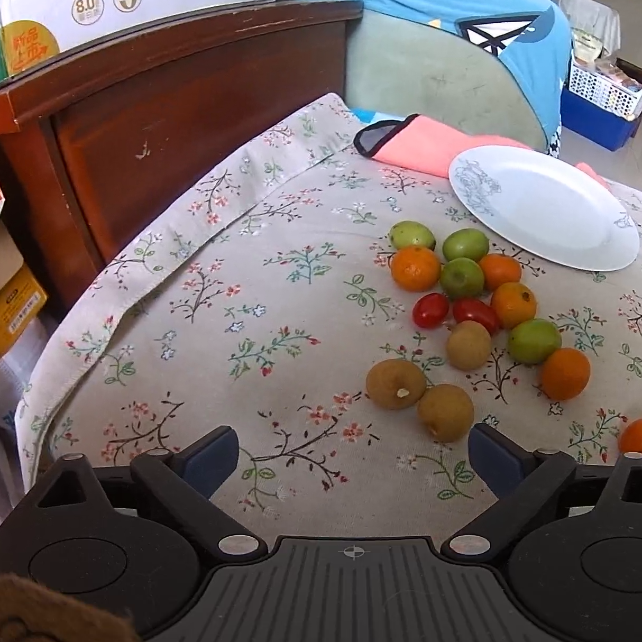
Planning a pinch grasp on the brown fruit @ (394,381): how wide is it (centimetres)? -> Probably around 3.1 centimeters.
What's the distance from my viewpoint to the brown fruit @ (394,381) (centimetres)? -> Looks like 19.5 centimeters.
What's the camera's distance to the wooden headboard @ (97,139) (centimetres)? -> About 21.1 centimeters from the camera.
